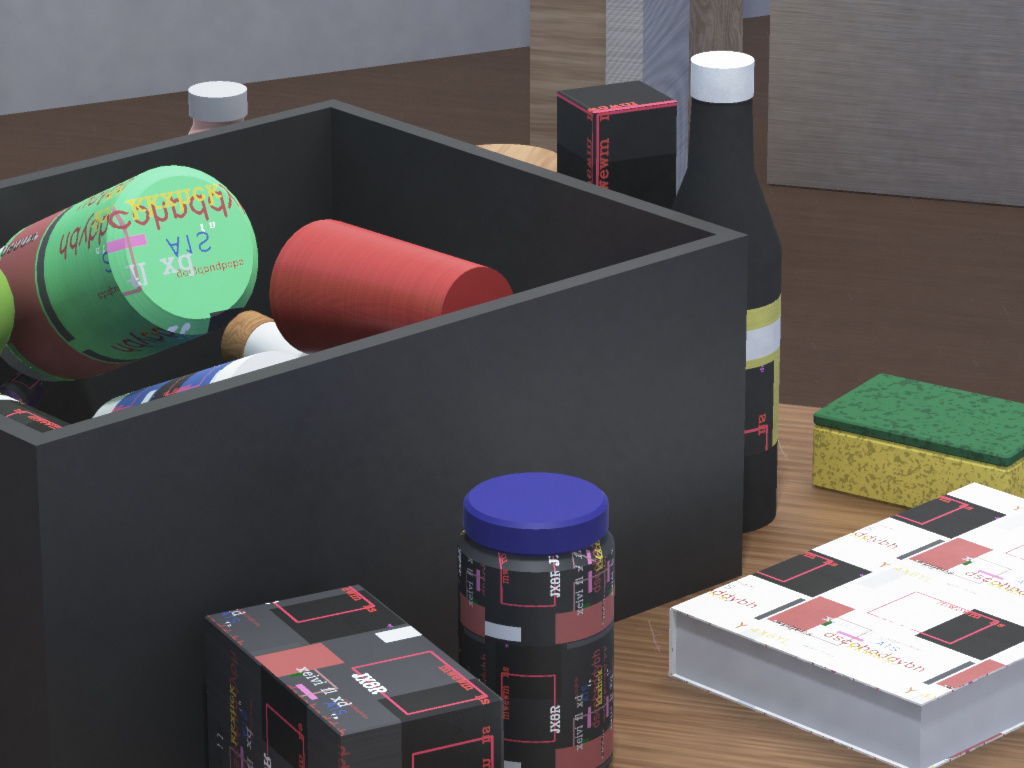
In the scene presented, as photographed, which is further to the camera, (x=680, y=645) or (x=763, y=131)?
(x=763, y=131)

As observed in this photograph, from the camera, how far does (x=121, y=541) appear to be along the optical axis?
1.660 metres

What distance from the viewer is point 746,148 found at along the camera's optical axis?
1.925 meters

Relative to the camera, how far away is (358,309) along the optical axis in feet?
6.127

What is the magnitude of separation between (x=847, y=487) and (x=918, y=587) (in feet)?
0.645

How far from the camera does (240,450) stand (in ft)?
5.547

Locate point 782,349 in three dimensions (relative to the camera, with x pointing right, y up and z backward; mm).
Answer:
(320, 41, -4800)

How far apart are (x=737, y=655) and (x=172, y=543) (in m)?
0.268

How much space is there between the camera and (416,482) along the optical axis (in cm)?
176.4

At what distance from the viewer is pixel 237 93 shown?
81.45 inches

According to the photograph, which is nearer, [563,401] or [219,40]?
[563,401]

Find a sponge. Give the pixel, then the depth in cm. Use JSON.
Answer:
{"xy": [917, 442], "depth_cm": 198.7}

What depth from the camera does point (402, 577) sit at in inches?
69.83

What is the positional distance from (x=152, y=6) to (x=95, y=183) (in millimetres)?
3832

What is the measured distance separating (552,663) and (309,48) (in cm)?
427.1

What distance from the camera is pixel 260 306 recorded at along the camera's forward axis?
2.066m

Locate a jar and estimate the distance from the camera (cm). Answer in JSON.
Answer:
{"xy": [541, 614], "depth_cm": 167.0}

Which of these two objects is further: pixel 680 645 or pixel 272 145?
pixel 272 145

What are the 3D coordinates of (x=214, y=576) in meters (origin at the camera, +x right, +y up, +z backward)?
(-0.125, -0.081, -1.699)
